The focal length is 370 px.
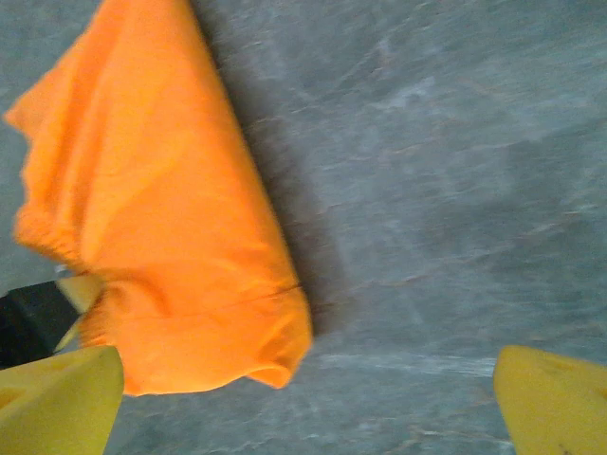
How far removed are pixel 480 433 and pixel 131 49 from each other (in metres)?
0.312

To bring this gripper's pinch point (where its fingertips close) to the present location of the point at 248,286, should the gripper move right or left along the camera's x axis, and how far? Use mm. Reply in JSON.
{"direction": "left", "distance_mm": 34}

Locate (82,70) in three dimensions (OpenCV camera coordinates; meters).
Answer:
(-0.168, -0.115, 0.274)

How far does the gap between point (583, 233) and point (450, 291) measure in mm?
66

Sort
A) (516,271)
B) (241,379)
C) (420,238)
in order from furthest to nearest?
1. (241,379)
2. (420,238)
3. (516,271)

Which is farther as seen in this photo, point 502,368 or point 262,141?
point 262,141

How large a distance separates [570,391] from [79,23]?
427 mm

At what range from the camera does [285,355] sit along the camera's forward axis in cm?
21.0

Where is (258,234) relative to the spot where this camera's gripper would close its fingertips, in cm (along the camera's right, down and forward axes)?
(-2.9, -2.9, 12.2)

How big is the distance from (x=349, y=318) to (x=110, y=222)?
0.181 metres

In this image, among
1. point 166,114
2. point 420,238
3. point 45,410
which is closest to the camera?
point 45,410

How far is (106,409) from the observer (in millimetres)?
87

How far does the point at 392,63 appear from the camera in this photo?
0.195 metres

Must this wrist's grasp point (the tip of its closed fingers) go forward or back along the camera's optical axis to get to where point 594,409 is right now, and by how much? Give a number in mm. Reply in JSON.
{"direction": "back", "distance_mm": 30}

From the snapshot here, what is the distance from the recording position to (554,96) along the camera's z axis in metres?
0.161

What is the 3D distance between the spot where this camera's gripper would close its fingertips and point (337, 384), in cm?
16.6

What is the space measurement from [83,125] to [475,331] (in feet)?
0.992

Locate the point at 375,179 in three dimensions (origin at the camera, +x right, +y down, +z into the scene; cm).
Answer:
(3.8, -2.5, 20.9)

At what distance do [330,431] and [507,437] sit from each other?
0.111 metres

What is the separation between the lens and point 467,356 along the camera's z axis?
0.644 ft

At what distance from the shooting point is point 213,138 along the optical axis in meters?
0.222

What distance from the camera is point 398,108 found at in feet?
0.646

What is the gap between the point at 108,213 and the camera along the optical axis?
265 mm

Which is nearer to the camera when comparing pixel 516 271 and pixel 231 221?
pixel 516 271

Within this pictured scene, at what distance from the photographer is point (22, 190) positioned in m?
0.438

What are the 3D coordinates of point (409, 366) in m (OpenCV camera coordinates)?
(0.059, 0.082, 0.214)

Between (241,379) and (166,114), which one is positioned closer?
(166,114)
